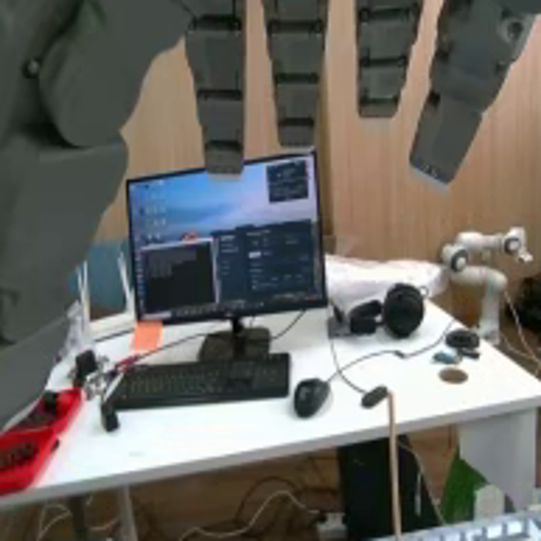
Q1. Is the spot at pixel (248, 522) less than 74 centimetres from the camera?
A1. no

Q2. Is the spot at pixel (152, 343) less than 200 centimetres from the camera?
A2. yes

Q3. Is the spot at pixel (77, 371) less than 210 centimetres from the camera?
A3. yes

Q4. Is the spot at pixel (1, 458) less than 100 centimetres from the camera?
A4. yes

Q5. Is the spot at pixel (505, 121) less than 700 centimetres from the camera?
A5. yes

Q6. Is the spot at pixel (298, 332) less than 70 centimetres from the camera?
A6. no

